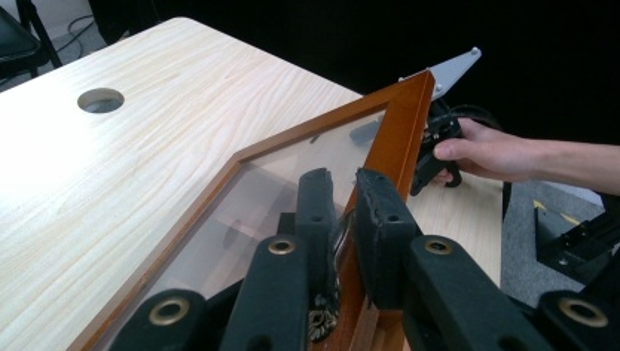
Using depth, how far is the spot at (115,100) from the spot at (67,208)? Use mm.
177 millimetres
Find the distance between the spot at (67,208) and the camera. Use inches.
11.9 inches
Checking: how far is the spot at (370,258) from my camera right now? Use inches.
3.2 inches
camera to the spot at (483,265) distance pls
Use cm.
37.3 centimetres
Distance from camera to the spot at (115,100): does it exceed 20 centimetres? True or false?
true
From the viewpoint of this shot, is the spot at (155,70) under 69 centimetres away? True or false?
true
